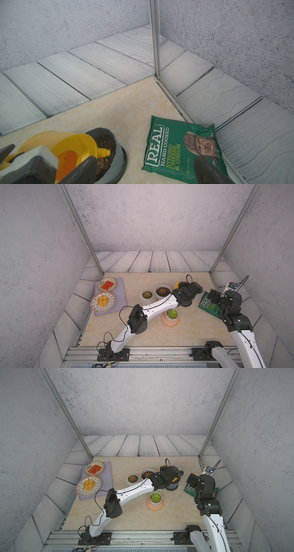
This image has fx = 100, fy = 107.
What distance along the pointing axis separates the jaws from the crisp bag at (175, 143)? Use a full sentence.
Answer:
Along the tool axis, the crisp bag at (175, 143) sits beyond the tool tip by 187 mm.
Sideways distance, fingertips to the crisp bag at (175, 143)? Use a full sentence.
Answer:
With respect to the gripper tips, the lateral displacement of the crisp bag at (175, 143) is 98 mm right.
